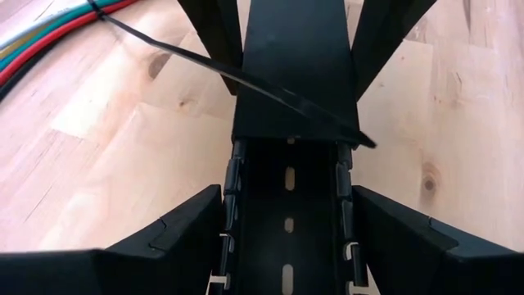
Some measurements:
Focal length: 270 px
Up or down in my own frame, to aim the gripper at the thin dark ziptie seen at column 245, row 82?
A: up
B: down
A
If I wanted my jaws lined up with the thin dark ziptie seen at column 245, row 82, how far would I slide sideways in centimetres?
1.8 cm to the left
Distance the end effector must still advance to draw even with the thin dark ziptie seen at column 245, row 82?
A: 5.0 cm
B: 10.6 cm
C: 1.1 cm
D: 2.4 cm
C
